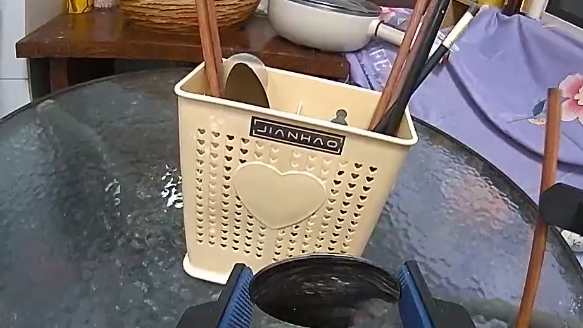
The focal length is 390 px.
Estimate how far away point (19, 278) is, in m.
0.231
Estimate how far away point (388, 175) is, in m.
0.226
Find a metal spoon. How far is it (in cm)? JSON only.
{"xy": [326, 289], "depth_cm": 11.4}
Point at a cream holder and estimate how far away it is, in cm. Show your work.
Position in the image: (294, 182)
Opposite edges: (182, 175), (401, 164)
Size in pixels = sqrt((401 - 182)^2 + (175 - 164)^2) = 219 px
Actual size: about 13.7 cm
Depth = focal length * actual size / size in pixels = 390 * 13.7 / 219 = 24.4 cm
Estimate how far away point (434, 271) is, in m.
0.360
